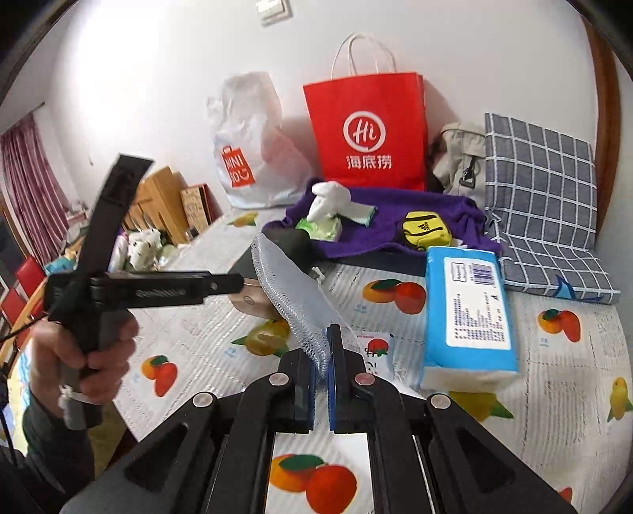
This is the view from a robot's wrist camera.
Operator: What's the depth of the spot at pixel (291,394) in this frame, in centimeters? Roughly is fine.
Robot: 8 cm
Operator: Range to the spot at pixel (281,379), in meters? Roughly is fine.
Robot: 0.08 m
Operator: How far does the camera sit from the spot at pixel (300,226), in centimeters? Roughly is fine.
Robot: 41 cm
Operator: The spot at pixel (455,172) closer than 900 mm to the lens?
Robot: yes
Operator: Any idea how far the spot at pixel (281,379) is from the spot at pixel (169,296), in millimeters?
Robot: 103 mm
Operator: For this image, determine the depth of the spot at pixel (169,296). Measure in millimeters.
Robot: 134 mm
